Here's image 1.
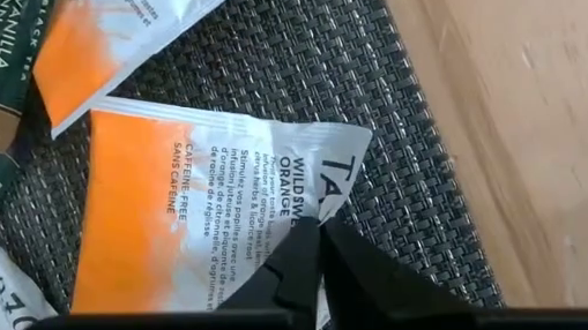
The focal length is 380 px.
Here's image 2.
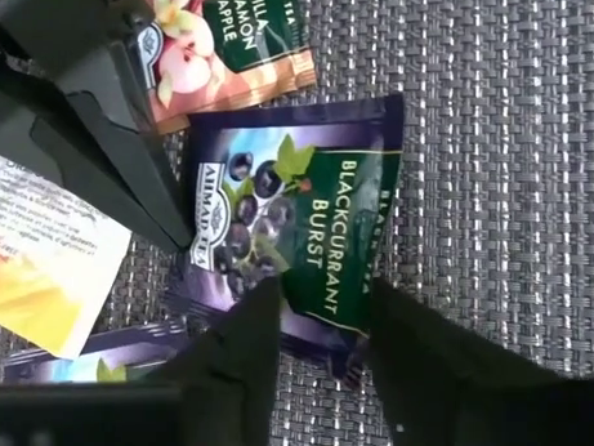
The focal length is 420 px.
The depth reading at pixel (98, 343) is 144 millimetres.
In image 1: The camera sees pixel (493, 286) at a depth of 100 millimetres.
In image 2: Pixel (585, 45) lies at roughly 115 millimetres from the camera.
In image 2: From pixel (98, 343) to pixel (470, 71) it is 150 millimetres.
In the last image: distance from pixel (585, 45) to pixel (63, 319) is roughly 187 millimetres
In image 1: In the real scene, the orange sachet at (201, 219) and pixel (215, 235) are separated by 6 millimetres, point to point.
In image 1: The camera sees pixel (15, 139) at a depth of 116 millimetres.
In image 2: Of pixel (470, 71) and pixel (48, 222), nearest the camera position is pixel (470, 71).
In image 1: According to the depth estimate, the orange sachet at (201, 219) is 109 millimetres from the camera.
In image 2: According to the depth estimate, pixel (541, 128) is 115 millimetres from the camera.
